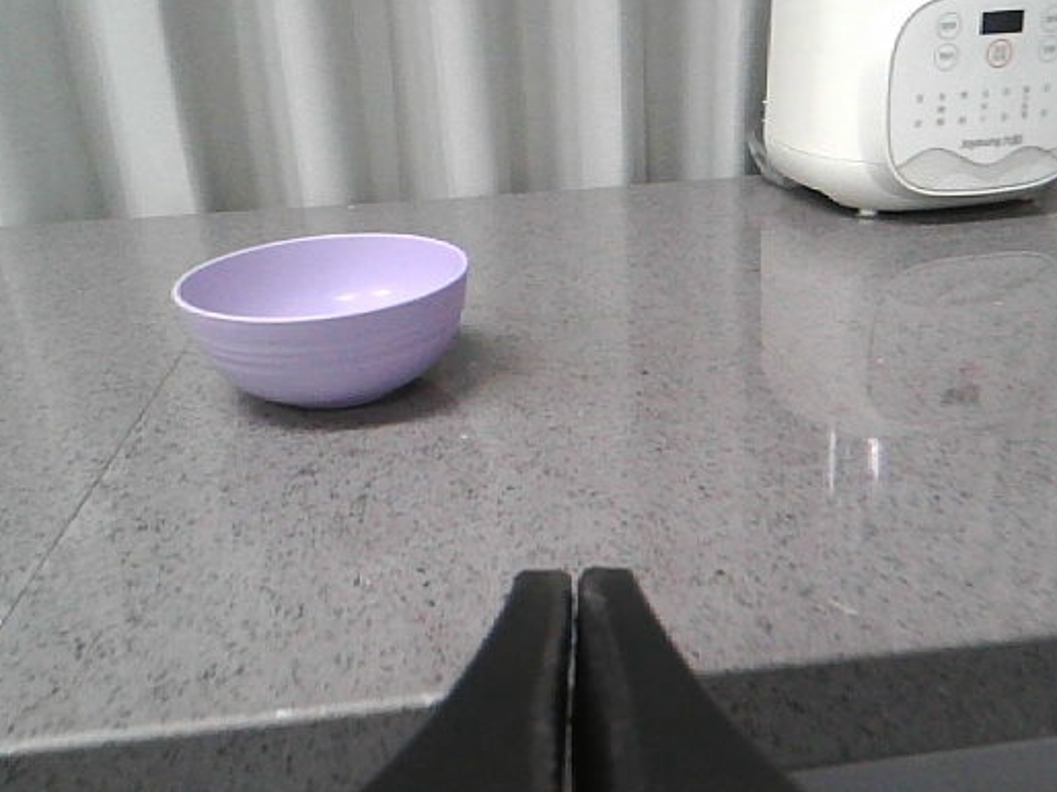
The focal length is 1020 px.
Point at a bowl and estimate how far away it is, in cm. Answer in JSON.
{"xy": [334, 319], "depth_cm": 42.0}
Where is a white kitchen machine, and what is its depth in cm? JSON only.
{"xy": [932, 81], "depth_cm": 67.4}
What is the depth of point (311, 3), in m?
0.814
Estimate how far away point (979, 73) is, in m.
0.676
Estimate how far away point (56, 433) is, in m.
0.467
